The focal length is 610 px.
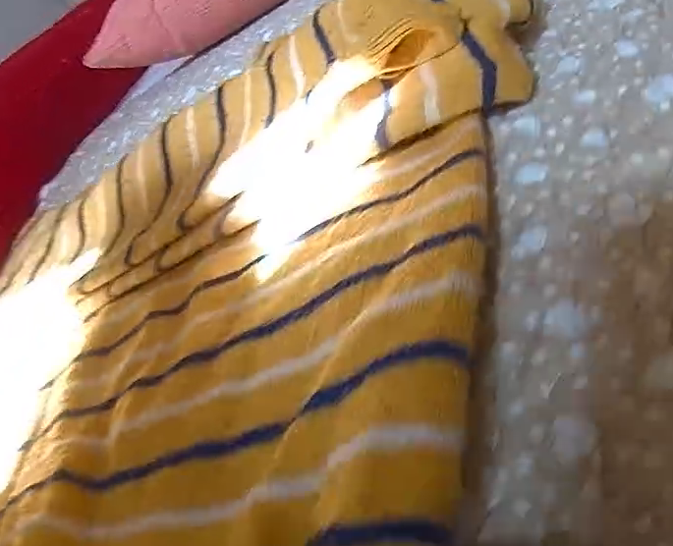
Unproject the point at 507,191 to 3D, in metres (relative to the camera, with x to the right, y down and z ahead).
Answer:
(0.052, -0.027, 0.183)

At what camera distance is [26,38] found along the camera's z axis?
1956 millimetres

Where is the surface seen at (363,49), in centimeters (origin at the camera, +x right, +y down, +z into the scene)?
(0.9, -9.5, 24.3)

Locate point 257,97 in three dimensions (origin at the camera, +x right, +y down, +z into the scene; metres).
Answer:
(-0.040, -0.089, 0.295)

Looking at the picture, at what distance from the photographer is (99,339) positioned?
0.932 feet

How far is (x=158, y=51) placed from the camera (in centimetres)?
64.0

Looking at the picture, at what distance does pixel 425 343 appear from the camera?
0.139m

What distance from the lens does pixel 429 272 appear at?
0.156 meters

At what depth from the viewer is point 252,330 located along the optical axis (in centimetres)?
20.0

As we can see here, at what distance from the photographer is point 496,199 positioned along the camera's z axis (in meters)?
0.183

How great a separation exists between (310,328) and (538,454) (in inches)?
3.21

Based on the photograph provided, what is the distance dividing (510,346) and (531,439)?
0.028m

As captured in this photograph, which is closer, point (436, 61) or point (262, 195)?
point (436, 61)

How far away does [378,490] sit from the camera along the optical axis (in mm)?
118

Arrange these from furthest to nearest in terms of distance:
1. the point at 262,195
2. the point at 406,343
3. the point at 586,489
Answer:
the point at 262,195, the point at 406,343, the point at 586,489

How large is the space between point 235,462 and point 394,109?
142mm

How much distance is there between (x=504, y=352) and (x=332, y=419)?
4.5cm

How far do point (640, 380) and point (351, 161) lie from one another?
0.150 metres

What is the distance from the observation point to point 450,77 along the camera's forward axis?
0.219 meters

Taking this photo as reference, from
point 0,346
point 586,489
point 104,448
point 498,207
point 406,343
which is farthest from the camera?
point 0,346

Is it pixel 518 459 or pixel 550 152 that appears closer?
pixel 518 459

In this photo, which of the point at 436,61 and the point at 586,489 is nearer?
the point at 586,489

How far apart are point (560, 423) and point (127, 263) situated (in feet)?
0.818
